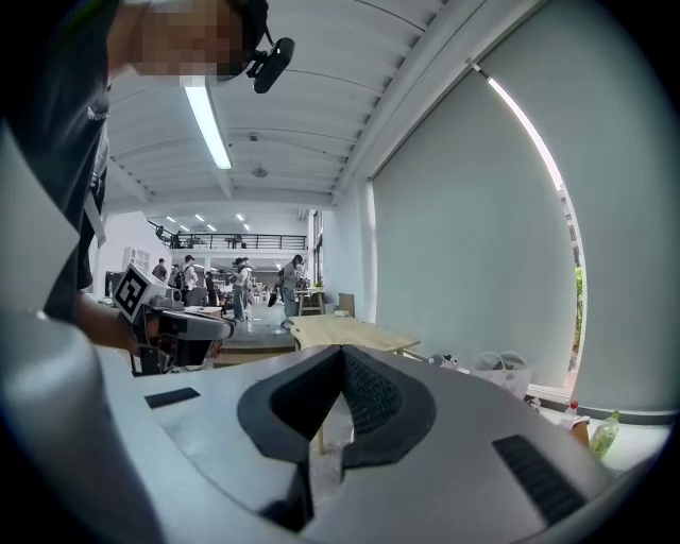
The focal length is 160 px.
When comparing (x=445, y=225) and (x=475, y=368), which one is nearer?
(x=475, y=368)

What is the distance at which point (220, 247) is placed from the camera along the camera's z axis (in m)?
3.608

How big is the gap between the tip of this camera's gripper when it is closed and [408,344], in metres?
1.023

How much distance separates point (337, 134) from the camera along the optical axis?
1623 millimetres

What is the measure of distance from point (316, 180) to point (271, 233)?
2.144 m

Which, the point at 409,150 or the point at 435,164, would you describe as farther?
the point at 409,150

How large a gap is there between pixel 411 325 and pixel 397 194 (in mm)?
1297

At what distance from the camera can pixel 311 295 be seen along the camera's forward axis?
3042 mm

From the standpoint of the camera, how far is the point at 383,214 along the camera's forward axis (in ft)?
5.957

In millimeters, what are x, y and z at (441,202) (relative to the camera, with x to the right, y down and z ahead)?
(749, -480, 1045)

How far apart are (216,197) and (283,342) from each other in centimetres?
279.0

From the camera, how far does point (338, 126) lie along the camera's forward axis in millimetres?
1518

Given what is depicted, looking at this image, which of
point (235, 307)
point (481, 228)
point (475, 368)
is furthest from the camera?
point (235, 307)

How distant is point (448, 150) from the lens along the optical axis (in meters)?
0.905

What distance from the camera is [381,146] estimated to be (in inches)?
60.11

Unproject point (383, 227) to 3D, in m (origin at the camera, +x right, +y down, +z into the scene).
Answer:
(0.489, -0.453, 1.824)

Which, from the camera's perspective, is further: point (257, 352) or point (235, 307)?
point (235, 307)

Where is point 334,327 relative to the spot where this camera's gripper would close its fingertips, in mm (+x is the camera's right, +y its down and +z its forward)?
(-59, 520, 1342)

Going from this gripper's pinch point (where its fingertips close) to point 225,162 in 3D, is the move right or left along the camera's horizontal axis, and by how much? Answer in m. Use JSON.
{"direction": "left", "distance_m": 1.339}

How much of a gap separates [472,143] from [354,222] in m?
1.578

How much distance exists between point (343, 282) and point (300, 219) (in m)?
2.576

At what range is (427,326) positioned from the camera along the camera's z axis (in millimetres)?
1175

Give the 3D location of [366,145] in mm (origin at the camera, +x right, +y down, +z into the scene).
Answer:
(288, -1416, 1604)

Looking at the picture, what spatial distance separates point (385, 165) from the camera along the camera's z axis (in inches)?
67.41

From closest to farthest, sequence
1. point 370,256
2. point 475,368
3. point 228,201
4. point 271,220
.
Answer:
point 475,368
point 370,256
point 228,201
point 271,220

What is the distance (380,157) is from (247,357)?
3.180 m

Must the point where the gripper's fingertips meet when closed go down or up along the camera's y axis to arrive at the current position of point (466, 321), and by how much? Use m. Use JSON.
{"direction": "down", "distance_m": 0.304}
